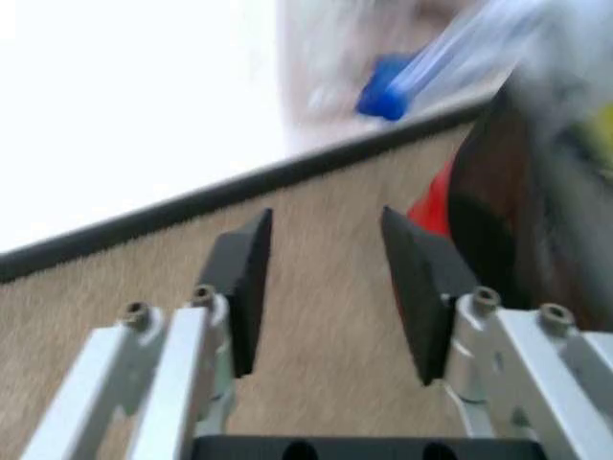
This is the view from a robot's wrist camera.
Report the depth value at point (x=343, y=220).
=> 22.3 in
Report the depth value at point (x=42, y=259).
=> 19.6 in
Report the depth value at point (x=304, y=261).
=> 21.1 in
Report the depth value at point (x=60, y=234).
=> 19.0 in
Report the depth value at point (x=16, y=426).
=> 16.9 in
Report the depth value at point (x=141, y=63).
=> 13.9 in
